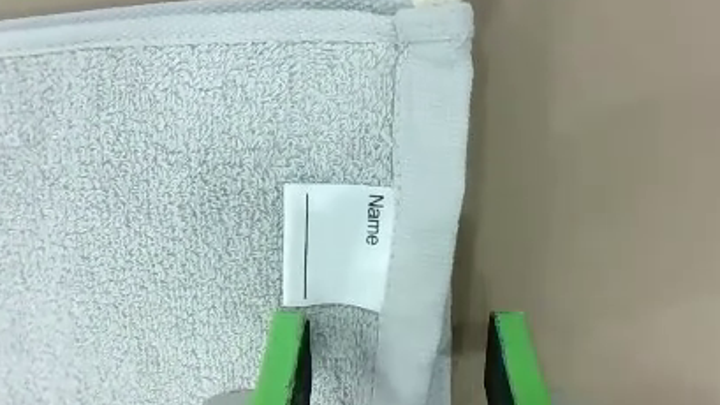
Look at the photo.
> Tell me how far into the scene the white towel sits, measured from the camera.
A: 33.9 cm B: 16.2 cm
B
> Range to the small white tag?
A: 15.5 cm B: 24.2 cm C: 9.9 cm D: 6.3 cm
A
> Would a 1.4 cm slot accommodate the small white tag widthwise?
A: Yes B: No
B
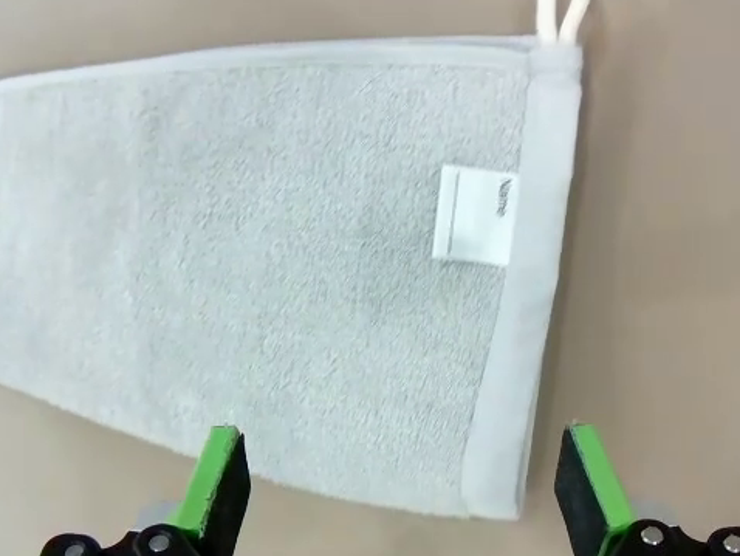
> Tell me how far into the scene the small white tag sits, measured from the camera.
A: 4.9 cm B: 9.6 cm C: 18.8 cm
C
